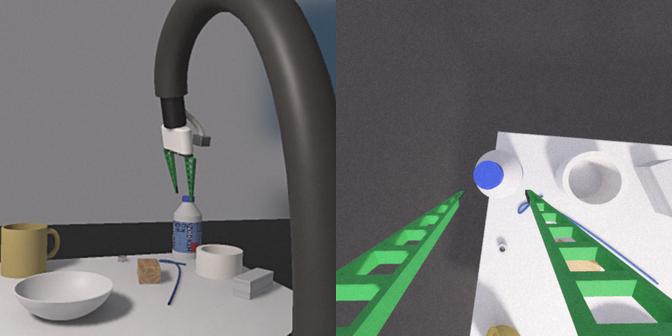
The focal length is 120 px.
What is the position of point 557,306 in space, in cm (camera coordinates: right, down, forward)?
(10.7, 27.7, 23.9)

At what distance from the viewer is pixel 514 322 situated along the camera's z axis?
0.830 feet

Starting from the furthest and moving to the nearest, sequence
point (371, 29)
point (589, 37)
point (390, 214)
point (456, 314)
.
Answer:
point (371, 29)
point (390, 214)
point (456, 314)
point (589, 37)

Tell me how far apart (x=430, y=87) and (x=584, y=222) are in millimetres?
1422

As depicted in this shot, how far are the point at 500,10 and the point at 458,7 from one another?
391mm

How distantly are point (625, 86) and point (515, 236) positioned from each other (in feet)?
3.82

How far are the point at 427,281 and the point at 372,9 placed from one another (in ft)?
8.75

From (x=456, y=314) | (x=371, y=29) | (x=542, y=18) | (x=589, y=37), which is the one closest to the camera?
(x=589, y=37)

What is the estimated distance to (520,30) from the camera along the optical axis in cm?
92.6

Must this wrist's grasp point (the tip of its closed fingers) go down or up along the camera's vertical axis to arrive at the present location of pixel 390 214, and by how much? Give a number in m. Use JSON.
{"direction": "down", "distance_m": 0.405}

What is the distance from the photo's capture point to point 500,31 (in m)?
0.96

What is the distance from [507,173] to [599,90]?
3.543 feet

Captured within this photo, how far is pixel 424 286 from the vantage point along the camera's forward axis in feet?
3.35

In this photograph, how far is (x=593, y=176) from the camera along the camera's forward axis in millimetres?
233

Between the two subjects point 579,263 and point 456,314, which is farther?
point 456,314

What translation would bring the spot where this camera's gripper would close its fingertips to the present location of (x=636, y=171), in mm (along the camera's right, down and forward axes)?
(251, -18, 98)

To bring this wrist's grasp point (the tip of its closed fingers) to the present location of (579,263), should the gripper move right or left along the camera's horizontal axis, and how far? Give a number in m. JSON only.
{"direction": "right", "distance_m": 0.138}

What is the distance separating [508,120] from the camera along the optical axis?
0.93m

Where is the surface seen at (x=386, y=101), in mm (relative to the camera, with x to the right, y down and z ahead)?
(-1125, -636, 1147)

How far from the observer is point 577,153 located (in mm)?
239

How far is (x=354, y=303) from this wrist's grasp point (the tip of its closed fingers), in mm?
2192

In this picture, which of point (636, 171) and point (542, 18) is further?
point (542, 18)

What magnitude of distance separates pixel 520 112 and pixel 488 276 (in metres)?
0.94

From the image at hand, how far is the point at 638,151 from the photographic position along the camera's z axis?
0.22 metres

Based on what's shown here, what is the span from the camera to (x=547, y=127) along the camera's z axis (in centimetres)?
87.2

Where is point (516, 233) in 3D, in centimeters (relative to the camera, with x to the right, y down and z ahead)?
(2.6, 14.1, 25.7)

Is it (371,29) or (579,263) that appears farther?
(371,29)
